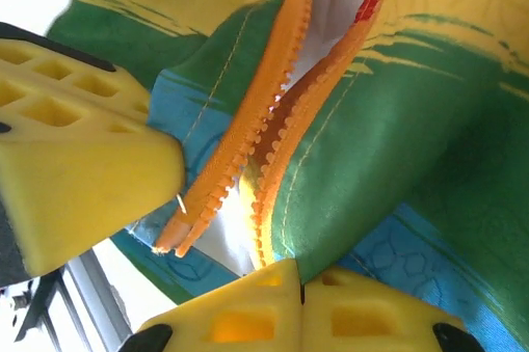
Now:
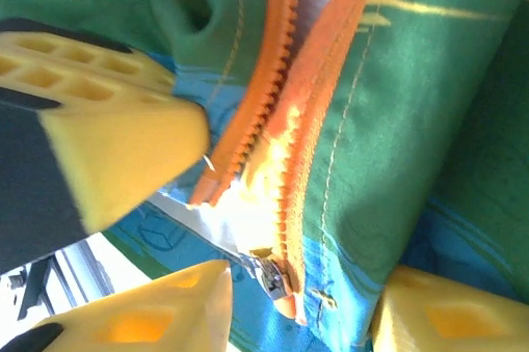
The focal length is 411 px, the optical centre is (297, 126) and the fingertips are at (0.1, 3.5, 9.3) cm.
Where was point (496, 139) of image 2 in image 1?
[499, 204]
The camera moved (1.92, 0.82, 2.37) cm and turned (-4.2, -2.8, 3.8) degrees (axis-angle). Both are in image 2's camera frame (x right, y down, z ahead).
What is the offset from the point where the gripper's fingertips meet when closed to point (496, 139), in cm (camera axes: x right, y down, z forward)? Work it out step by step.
In image 1: (499, 204)
Lens distortion: small
Corrected for the turn = (499, 204) rotated by (4.2, 2.8, -3.8) degrees = (526, 160)
Shift in x = 526 − 496 = 30 px
Pixels from centre = 526 − 297 = 229 px
Depth = (focal length × move right − pixels from centre × move ahead) / shift = (411 × 1.92 − 229 × 2.37) / 30 = (789.12 − 542.73) / 30 = 246.39 / 30 = 8.2 cm
Right of the camera = (x − centre x) × depth / focal length = (496 − 297) × 8.2 / 411 = 4.0 cm
Down from the camera = (y − centre y) × depth / focal length = (139 − 126) × 8.2 / 411 = 0.3 cm
From the fingertips = (right, down, depth) − fingertips = (4.0, 0.3, 8.2) − (0.1, 3.5, 9.3) = (3.9, -3.2, -1.1) cm
If I closed now, would that point be between the fingertips? no
